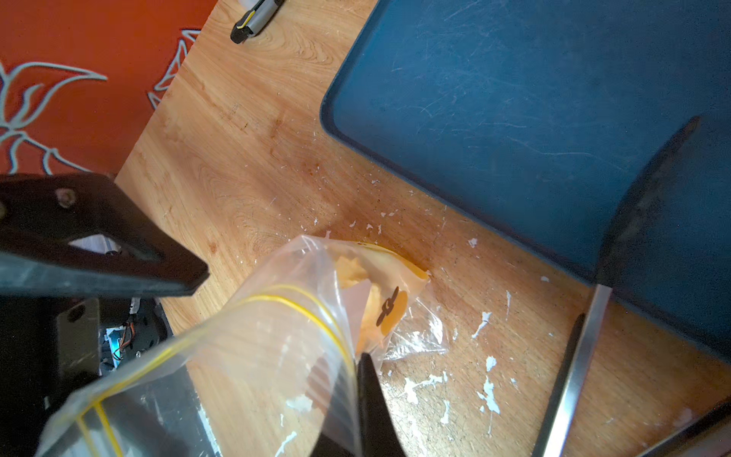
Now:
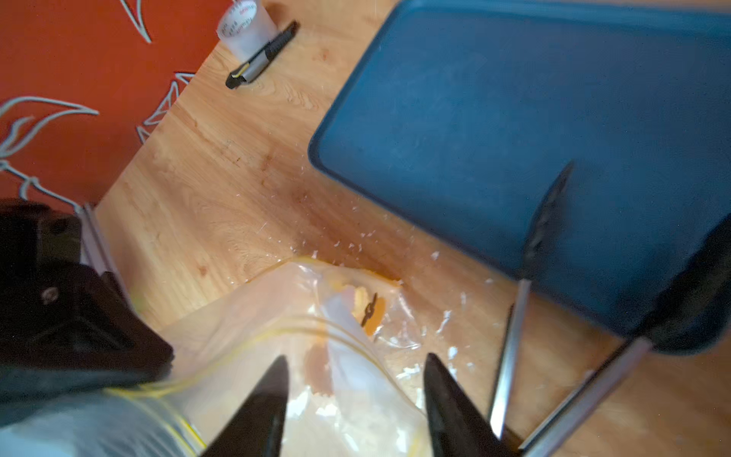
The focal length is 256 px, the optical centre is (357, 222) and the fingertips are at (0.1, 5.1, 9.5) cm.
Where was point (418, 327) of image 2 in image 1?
[448, 329]
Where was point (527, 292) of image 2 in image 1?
[605, 302]
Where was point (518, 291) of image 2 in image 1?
[592, 300]
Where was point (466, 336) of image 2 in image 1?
[510, 346]
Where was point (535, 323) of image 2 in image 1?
[610, 339]
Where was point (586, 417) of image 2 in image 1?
out of view
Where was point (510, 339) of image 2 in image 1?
[574, 359]
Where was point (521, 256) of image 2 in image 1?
[600, 251]
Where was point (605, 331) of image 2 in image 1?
[718, 359]
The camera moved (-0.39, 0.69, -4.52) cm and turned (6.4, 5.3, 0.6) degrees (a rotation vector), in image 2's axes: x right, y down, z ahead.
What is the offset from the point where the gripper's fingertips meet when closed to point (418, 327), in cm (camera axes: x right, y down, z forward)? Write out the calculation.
Same point in image 1: (448, 329)
Lens distortion: small
Without the rotation = (448, 329) rotated by (-6.4, -5.3, -0.6) degrees = (428, 360)
Disparity in y = 360 - 327 = 33 px
Pixels from centre = 360 - 222 = 138 px
Depth = (focal length × move down - pixels from centre × move ahead) / disparity = (256 × 0.69 - 138 × (-4.52)) / 33 = (176.64 - (-623.76)) / 33 = 800.4 / 33 = 24.3 cm
Right of the camera ≈ 5.8 cm
Down from the camera ≈ 9.2 cm
Offset = (right, down, depth) - fingertips = (5.8, 9.2, 24.3) - (0.1, 5.1, 9.5) = (5.7, 4.1, 14.8) cm
If I closed now, would that point be between the fingertips? no
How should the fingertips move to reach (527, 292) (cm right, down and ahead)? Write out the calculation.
Same point in image 1: (605, 302)
Lens distortion: small
Without the rotation = (605, 302) rotated by (-6.4, -5.3, -0.6) degrees = (572, 324)
Disparity in x = 572 - 527 = 45 px
Pixels from centre = 572 - 357 = 215 px
Depth = (focal length × move right - pixels from centre × move ahead) / disparity = (256 × (-0.39) - 215 × (-4.52)) / 45 = (-99.84 - (-971.8)) / 45 = 871.96 / 45 = 19.4 cm
Right of the camera ≈ 12.9 cm
Down from the camera ≈ 4.9 cm
Offset = (right, down, depth) - fingertips = (12.9, 4.9, 19.4) - (0.1, 5.1, 9.5) = (12.8, -0.2, 9.9) cm
If I closed now, would that point be between the fingertips? no
